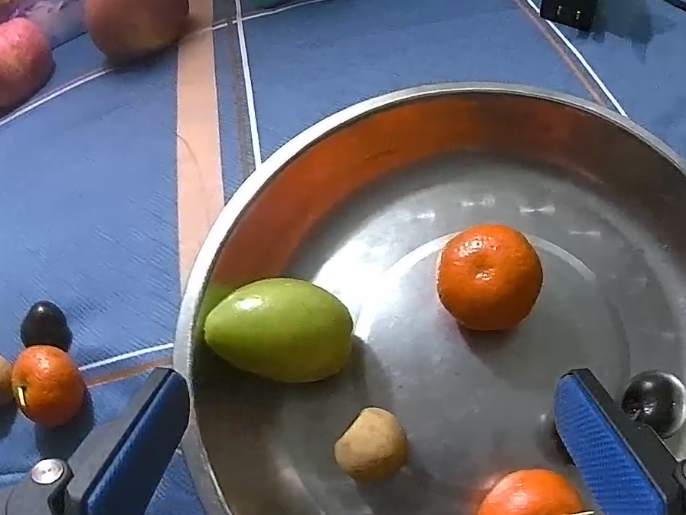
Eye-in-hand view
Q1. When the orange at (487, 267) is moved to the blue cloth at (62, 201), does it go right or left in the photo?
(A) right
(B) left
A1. B

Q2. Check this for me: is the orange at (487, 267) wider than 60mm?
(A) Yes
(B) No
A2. B

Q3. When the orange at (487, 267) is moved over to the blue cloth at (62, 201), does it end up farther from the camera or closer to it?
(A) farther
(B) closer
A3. A

